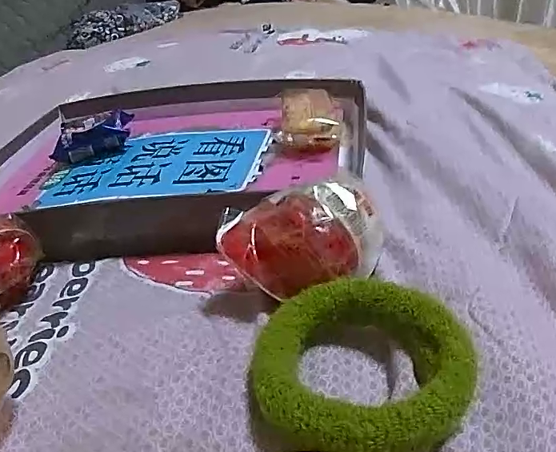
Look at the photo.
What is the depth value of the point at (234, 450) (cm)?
14.1 cm.
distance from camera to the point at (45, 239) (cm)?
The depth is 27.3 cm.
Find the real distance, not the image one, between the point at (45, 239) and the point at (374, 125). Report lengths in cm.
Straight line: 26.8 cm.
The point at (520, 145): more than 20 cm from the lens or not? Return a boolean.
True
